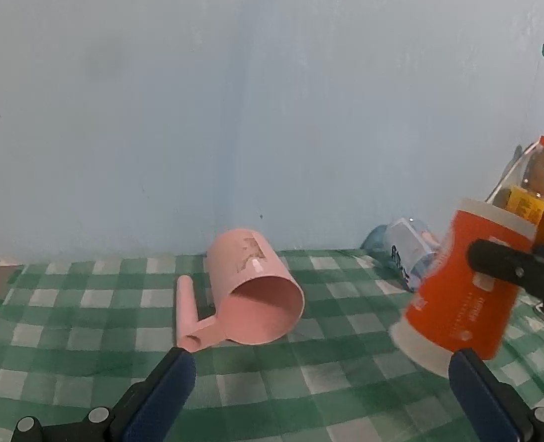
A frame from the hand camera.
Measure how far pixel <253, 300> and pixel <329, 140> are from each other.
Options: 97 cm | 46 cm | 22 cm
22 cm

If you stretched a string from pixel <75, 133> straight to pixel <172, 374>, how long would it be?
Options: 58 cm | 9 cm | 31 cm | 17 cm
31 cm

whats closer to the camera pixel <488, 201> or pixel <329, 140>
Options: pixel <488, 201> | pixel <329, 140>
pixel <329, 140>

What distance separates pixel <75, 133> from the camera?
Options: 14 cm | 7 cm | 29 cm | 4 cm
29 cm

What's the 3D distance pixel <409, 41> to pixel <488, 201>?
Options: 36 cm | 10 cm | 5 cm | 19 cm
36 cm

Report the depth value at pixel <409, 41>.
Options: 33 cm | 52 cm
33 cm

